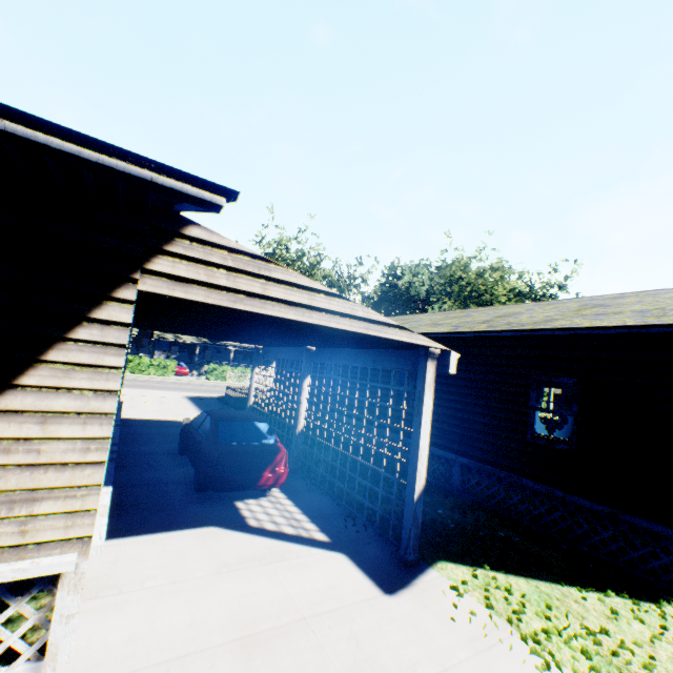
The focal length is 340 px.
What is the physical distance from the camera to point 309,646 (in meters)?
3.80

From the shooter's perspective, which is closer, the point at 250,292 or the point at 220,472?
the point at 250,292

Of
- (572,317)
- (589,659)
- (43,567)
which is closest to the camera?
(43,567)

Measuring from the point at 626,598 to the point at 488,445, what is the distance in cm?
382

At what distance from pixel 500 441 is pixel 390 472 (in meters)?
3.76

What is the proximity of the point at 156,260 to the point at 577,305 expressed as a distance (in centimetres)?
1109

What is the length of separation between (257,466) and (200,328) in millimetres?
3514

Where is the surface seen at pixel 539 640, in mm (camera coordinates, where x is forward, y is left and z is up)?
(4246, -2568, -3841)

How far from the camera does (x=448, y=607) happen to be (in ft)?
15.6

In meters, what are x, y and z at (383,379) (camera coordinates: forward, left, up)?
(13.05, -1.82, -1.65)

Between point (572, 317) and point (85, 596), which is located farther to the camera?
point (572, 317)

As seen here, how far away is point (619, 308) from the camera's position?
7844mm

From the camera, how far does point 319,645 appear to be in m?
3.83

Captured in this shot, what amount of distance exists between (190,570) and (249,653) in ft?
5.62

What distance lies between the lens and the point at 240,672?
3385mm

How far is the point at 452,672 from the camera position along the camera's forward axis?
3688 millimetres

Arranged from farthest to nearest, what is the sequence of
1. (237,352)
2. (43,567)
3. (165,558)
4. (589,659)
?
(237,352) → (165,558) → (589,659) → (43,567)

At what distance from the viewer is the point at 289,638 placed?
12.7 ft

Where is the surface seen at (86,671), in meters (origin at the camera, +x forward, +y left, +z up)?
(3.21, 2.38, -3.19)

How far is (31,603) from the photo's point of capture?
12.9ft

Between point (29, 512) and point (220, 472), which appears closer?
point (29, 512)

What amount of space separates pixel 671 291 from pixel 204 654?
13.1 metres

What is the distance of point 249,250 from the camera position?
13.7 feet
